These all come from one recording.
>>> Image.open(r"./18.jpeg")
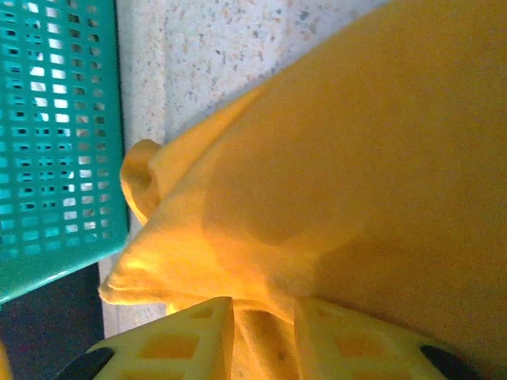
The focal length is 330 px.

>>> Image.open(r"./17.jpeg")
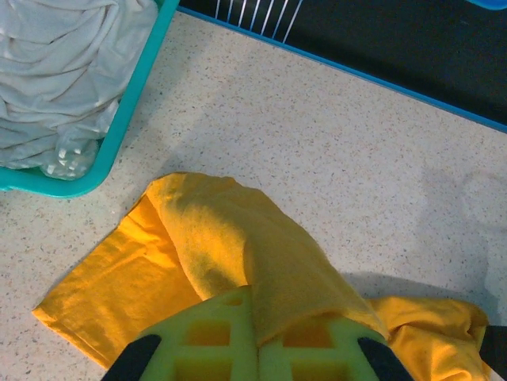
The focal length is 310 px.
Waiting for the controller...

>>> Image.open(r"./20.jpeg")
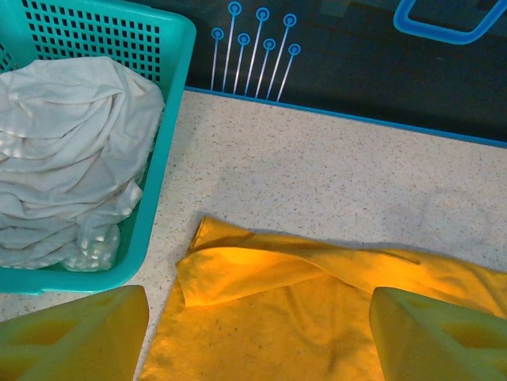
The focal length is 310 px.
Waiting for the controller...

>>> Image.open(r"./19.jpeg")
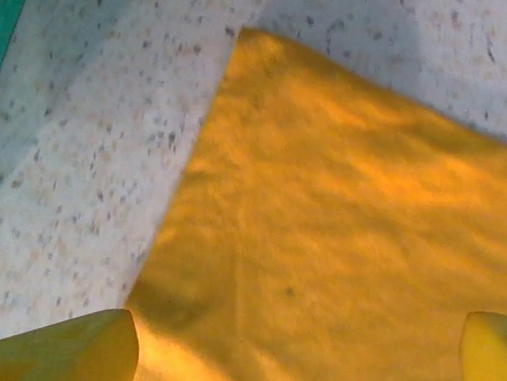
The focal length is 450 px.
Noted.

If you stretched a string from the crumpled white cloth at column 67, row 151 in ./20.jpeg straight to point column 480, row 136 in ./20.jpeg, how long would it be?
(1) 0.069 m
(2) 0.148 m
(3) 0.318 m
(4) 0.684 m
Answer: 4
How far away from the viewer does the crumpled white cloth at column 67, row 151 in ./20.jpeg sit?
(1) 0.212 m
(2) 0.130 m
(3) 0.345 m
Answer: 3
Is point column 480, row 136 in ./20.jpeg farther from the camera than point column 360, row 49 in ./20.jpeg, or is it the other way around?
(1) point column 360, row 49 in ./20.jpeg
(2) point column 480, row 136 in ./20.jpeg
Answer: 2
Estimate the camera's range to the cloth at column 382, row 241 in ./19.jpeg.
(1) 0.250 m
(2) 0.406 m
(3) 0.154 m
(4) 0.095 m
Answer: 3
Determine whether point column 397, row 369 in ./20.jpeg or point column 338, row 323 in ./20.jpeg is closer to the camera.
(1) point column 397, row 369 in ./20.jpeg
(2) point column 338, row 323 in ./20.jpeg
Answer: 1
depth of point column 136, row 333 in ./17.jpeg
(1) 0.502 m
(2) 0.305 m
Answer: 2
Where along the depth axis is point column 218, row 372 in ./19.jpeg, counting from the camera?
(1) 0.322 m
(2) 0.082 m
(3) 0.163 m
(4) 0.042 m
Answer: 3
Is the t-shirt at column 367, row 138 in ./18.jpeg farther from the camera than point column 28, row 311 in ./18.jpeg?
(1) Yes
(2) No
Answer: 2
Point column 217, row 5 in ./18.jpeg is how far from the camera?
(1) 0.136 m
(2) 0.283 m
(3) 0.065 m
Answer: 1
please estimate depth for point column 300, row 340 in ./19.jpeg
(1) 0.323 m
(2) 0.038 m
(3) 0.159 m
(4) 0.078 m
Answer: 3
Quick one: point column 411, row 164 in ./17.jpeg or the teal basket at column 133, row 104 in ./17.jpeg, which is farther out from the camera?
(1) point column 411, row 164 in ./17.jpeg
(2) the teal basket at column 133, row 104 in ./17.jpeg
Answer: 1
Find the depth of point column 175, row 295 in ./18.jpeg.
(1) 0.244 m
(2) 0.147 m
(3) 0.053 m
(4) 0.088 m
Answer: 2
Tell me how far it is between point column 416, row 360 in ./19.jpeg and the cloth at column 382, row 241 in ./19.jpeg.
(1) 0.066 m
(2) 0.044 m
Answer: 2
